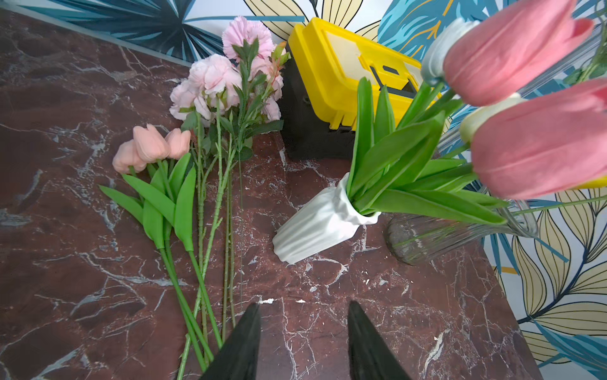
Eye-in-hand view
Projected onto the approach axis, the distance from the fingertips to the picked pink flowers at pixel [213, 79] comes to 10in.
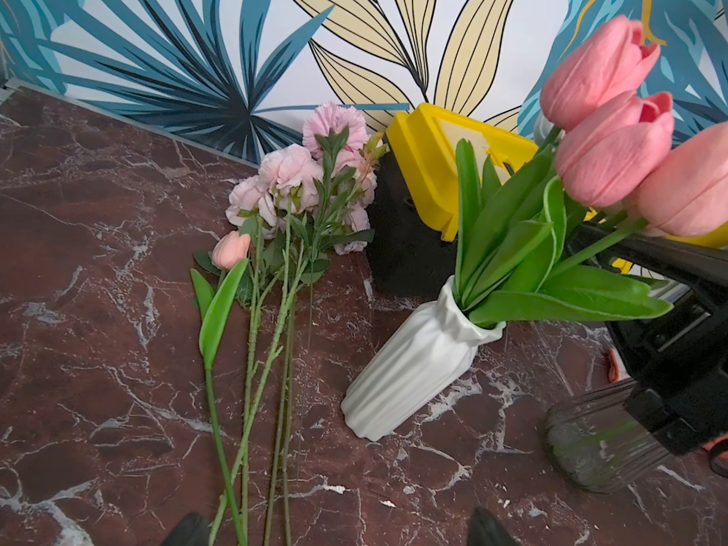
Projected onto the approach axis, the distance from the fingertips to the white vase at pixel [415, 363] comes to 8in.
